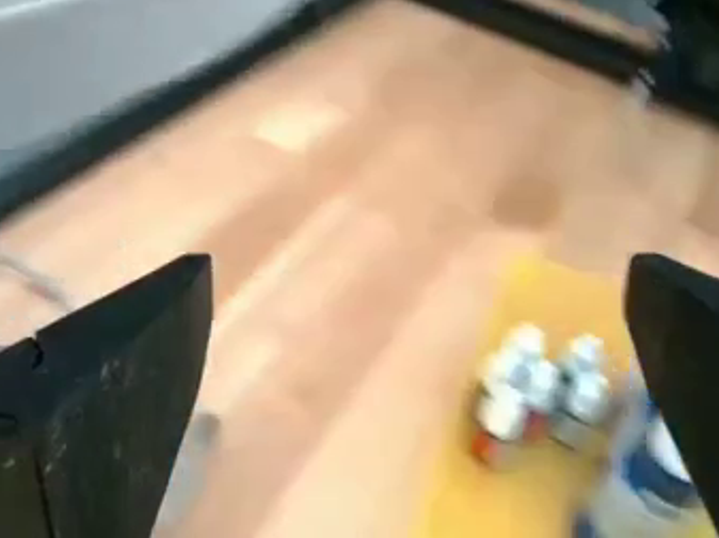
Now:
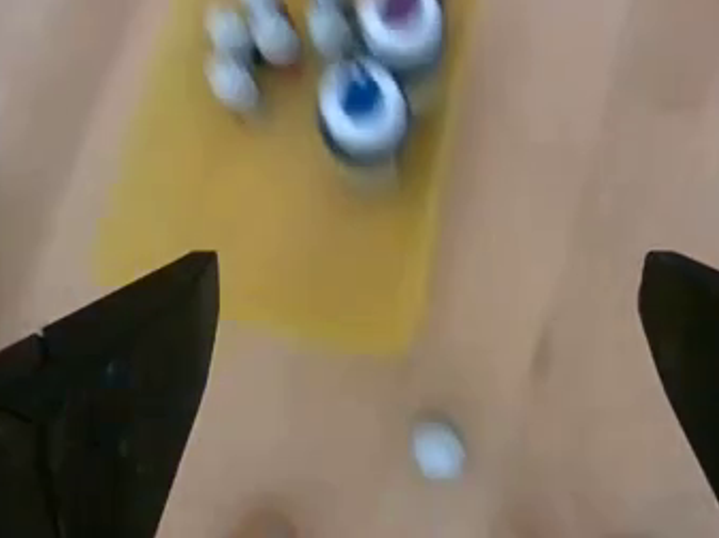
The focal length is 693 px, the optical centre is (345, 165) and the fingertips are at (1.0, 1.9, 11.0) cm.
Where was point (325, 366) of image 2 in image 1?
out of view
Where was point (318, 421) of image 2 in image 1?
out of view
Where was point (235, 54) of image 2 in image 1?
[521, 396]
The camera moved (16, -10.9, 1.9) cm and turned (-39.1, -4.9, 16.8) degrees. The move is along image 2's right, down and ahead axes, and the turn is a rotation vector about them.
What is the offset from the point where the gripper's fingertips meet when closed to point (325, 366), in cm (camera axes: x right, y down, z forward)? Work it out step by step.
Same point in image 1: out of view, so can't triangulate
Depth ≈ 30.9 cm
Right of the camera = (x - centre x) · depth / focal length = (325 - 345) · 30.9 / 693 = -0.9 cm
Down from the camera = (y - centre y) · depth / focal length = (366 - 165) · 30.9 / 693 = 9.0 cm
From the fingertips = (right, down, depth) - fingertips = (-0.9, 9.0, 30.9) - (1.0, 1.9, 11.0) = (-1.9, 7.1, 19.9) cm
Would the fingertips close on that exact spot? no
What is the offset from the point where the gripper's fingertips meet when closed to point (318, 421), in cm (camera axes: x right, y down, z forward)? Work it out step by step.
Same point in image 1: out of view, so can't triangulate
Depth ≈ 30.4 cm
Right of the camera = (x - centre x) · depth / focal length = (318 - 345) · 30.4 / 693 = -1.2 cm
Down from the camera = (y - centre y) · depth / focal length = (421 - 165) · 30.4 / 693 = 11.2 cm
From the fingertips = (right, down, depth) - fingertips = (-1.2, 11.2, 30.4) - (1.0, 1.9, 11.0) = (-2.2, 9.3, 19.4) cm
Would the fingertips close on that exact spot? no
